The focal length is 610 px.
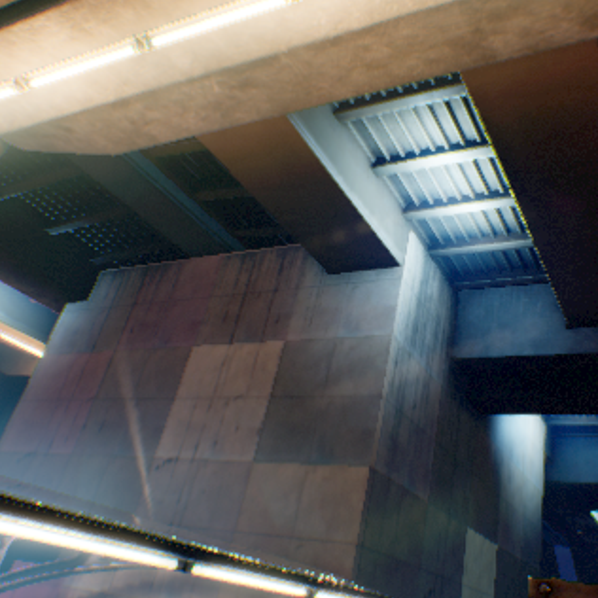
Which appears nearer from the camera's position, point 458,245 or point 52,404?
point 458,245

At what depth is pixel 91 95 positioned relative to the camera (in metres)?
9.70

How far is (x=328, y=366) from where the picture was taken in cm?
1441

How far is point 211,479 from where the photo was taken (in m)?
14.7

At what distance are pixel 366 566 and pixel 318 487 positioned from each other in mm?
1834

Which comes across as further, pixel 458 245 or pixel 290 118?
pixel 458 245

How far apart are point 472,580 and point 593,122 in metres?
13.3

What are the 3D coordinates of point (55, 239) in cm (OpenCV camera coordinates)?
(-724, -187, 2031)

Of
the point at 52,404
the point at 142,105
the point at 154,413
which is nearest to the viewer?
the point at 142,105

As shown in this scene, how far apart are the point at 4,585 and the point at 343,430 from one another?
7700 mm

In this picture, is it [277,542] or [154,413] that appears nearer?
[277,542]

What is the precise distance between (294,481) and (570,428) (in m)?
18.6

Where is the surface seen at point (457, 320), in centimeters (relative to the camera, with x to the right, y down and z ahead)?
(470, 64, 1730)

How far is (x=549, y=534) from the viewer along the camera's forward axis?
56.2 meters

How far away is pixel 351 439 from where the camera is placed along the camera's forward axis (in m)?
13.1

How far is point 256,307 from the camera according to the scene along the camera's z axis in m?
16.7

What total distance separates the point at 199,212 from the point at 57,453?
26.3 feet

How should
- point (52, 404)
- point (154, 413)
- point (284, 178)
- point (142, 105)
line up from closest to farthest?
point (142, 105) → point (284, 178) → point (154, 413) → point (52, 404)

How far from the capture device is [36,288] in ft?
69.2

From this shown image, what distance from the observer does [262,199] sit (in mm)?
13609

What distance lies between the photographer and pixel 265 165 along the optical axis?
41.0ft

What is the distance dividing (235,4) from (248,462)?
998 centimetres

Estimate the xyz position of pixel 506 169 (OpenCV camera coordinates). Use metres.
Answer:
(3.89, -2.43, 10.74)
